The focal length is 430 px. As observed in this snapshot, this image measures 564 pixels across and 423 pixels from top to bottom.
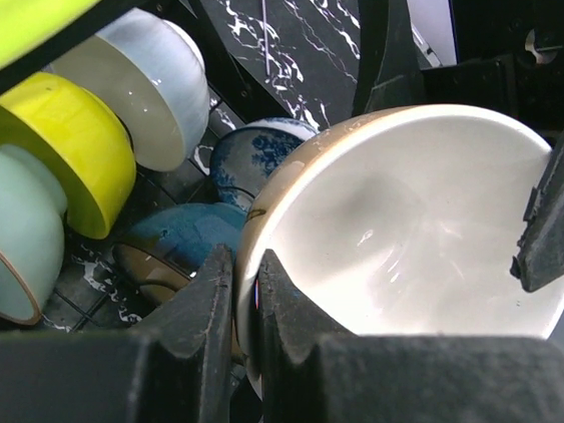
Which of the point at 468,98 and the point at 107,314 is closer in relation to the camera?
the point at 468,98

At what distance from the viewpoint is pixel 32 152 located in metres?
0.229

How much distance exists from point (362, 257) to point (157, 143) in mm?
164

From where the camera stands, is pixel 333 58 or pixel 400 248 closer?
pixel 400 248

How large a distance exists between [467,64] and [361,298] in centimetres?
11.5

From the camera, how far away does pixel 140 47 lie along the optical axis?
0.236 m

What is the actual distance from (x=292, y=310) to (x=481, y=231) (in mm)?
104

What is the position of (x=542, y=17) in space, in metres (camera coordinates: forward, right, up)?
(0.171, 0.100, 0.075)

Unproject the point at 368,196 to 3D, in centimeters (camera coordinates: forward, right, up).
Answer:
(16.4, 3.2, 0.5)

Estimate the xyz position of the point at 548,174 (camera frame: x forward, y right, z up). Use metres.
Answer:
(0.128, 0.076, 0.011)

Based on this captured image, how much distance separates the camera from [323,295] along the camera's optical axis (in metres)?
0.170

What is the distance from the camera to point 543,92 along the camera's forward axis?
0.185 m

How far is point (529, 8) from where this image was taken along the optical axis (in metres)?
0.177

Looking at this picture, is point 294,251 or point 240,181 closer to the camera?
point 294,251

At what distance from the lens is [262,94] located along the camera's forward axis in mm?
354

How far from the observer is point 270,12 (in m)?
0.473

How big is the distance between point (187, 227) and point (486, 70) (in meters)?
0.164

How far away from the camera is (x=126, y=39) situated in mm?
234

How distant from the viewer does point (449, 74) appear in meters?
0.208

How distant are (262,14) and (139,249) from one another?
1.103 ft

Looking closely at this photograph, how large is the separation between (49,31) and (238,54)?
1.220 ft

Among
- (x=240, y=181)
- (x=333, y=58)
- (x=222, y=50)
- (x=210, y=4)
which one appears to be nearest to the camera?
(x=222, y=50)

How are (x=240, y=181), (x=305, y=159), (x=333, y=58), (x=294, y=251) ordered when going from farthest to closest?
(x=333, y=58) > (x=240, y=181) > (x=294, y=251) > (x=305, y=159)
